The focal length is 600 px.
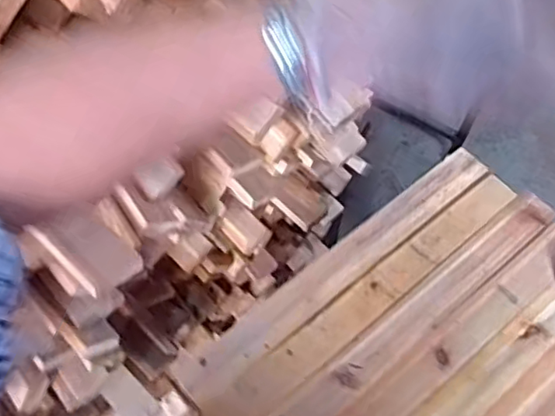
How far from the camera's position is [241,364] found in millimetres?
694

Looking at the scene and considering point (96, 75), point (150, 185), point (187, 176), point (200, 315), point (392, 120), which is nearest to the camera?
point (96, 75)

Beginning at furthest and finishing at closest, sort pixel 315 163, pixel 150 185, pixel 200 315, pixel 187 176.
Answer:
1. pixel 200 315
2. pixel 315 163
3. pixel 187 176
4. pixel 150 185

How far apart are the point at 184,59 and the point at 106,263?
0.313 meters

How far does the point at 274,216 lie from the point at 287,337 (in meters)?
0.402

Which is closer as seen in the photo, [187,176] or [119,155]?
[119,155]

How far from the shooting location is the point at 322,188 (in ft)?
3.605

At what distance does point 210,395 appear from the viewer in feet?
2.241

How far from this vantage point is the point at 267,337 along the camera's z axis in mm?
708

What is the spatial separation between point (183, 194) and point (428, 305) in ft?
1.113

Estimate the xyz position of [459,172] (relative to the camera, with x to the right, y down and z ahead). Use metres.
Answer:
(0.254, -0.050, 0.839)

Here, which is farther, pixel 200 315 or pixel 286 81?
pixel 200 315

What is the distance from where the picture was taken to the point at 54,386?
843mm

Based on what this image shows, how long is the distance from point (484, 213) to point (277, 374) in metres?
0.347

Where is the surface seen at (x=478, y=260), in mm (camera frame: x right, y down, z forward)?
(255, 67, 764)

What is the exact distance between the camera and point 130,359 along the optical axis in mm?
985

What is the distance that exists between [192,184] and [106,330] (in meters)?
0.211

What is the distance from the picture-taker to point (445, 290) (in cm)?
74.2

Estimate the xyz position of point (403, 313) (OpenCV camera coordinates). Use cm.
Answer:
(15.3, 12.8, 72.9)

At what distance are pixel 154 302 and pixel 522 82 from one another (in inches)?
72.75

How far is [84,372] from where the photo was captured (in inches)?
32.79

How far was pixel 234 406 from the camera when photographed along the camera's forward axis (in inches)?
26.57

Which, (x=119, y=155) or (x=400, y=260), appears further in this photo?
(x=400, y=260)
